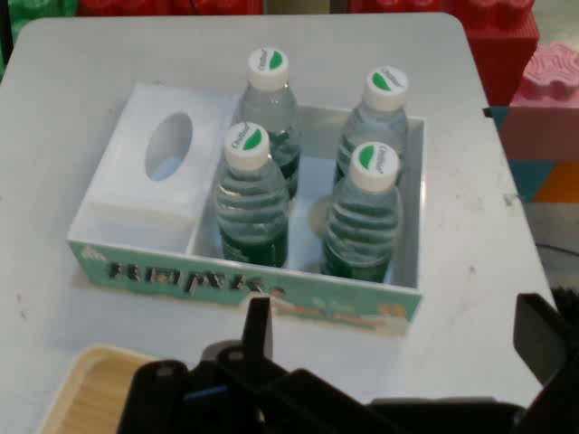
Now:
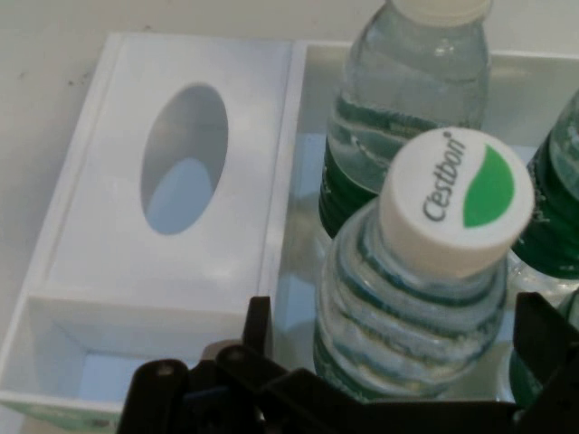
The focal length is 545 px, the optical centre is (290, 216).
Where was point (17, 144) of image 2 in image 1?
[77, 143]
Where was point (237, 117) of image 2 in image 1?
[197, 130]
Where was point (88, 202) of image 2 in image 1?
[118, 164]
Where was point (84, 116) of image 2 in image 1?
[119, 124]
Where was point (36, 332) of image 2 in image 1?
[88, 220]
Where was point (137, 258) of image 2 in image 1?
[140, 189]
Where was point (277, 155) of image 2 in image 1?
[214, 149]
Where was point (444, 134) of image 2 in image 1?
[245, 124]
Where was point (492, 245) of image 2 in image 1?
[251, 156]
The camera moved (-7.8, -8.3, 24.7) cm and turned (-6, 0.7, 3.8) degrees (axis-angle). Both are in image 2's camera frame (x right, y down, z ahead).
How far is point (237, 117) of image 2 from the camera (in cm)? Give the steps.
In image 1: (197, 130)
Lens distortion: small
Corrected for the turn = (197, 130) rotated by (6, -0.7, -3.8) degrees = (180, 77)
Shift in x = 180 - 237 = -57 px
Pixels from centre = 180 - 290 = -110 px
Depth = (focal length * move right - pixels from centre * move ahead) / shift = (545 * (-7.8) - (-110) * 24.7) / (-57) = (-4251 - (-2717)) / (-57) = -1534 / (-57) = 26.9 cm
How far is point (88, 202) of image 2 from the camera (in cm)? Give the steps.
In image 1: (118, 164)
Lens distortion: small
Corrected for the turn = (118, 164) rotated by (6, -0.7, -3.8) degrees = (103, 117)
Shift in y = 117 - 202 = -85 px
Pixels from centre = 117 - 216 = -99 px
Depth = (focal length * move down - pixels from centre * move ahead) / shift = (545 * (-8.3) - (-99) * 24.7) / (-85) = (-4523.5 - (-2445.3)) / (-85) = -2078.2 / (-85) = 24.4 cm
